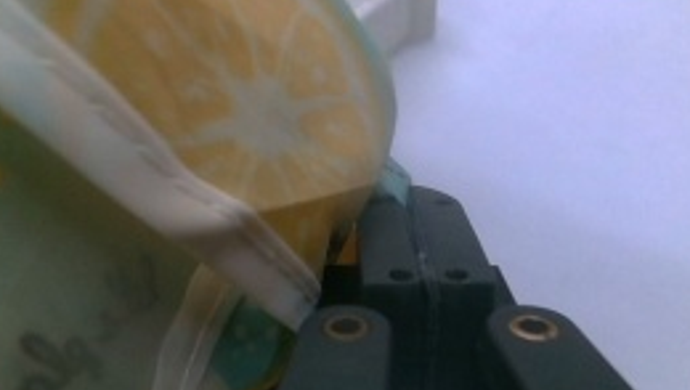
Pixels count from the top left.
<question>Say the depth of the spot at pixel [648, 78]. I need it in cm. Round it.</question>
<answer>26 centimeters</answer>
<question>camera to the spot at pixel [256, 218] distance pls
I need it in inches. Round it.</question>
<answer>3 inches</answer>
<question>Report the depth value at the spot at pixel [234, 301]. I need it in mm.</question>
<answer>82 millimeters</answer>
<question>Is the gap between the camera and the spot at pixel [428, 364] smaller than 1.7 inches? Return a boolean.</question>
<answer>false</answer>
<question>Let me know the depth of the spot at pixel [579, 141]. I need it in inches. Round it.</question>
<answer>9 inches</answer>
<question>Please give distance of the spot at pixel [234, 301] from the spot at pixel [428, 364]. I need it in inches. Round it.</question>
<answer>1 inch</answer>
